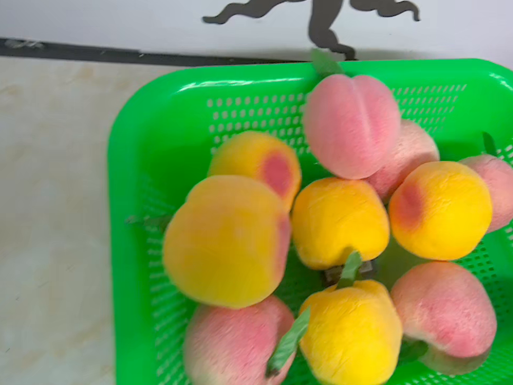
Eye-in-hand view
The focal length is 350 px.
Measured across, the yellow-orange peach comes to 68 millimeters.
